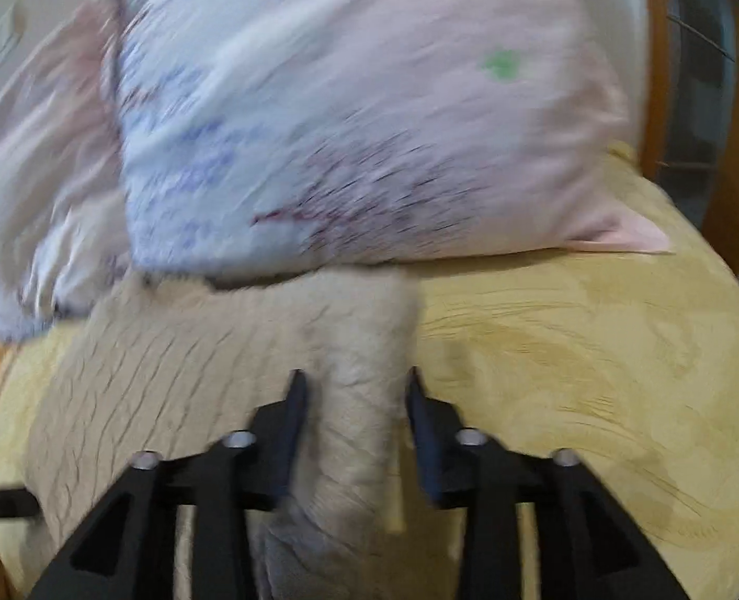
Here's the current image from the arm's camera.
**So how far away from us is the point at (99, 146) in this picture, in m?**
Approximately 0.197 m.

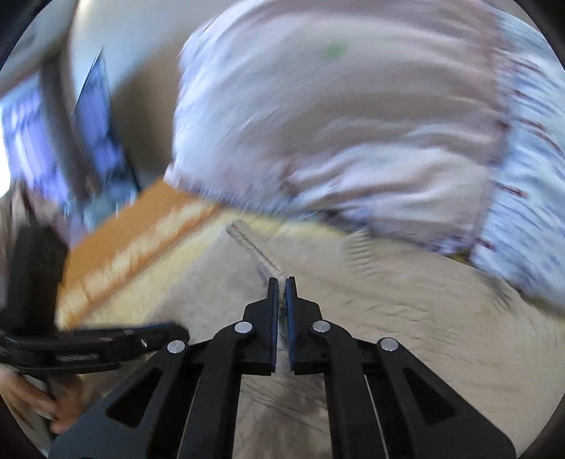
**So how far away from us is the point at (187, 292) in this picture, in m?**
Approximately 0.205 m.

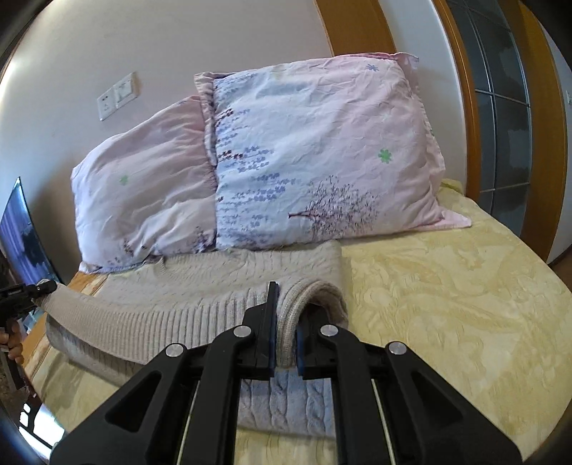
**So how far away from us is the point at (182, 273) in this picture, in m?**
Approximately 0.378 m.

